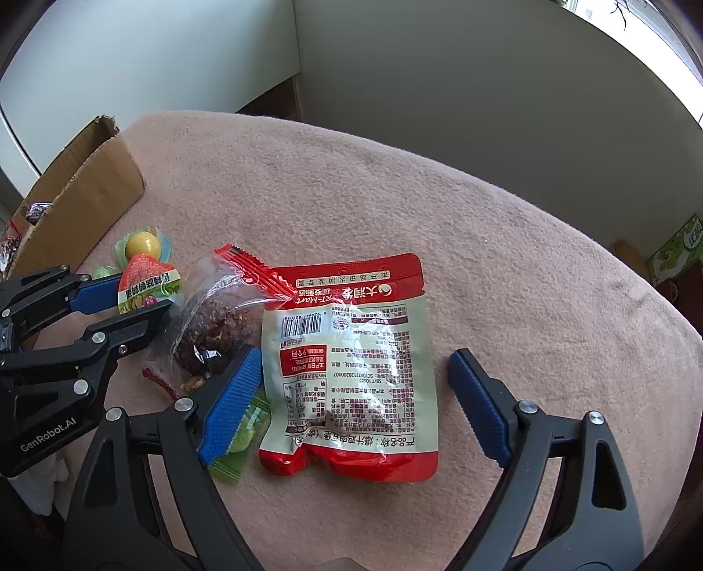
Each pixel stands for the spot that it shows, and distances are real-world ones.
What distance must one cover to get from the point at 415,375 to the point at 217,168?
0.632 ft

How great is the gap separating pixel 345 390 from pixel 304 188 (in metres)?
0.122

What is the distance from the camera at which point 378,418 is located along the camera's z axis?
3.73 inches

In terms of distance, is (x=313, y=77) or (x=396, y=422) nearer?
(x=396, y=422)

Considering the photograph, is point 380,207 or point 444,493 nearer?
point 444,493

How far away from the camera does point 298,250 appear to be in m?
0.141

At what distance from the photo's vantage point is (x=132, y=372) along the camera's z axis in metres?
0.107

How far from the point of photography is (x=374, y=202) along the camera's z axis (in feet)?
0.512

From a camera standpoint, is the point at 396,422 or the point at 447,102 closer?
the point at 396,422

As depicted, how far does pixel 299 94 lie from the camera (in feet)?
2.053

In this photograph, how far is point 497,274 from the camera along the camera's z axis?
13.3 centimetres

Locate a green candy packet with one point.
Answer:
(241, 435)

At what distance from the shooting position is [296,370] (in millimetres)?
105

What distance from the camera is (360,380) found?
10.1 centimetres

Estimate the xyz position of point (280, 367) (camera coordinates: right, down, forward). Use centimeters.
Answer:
(-3.1, 3.9, 10.8)

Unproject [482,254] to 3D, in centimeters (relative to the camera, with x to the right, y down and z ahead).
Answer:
(7.2, -1.3, 13.9)

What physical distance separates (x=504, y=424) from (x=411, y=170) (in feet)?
0.514

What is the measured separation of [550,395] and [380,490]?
0.314 ft
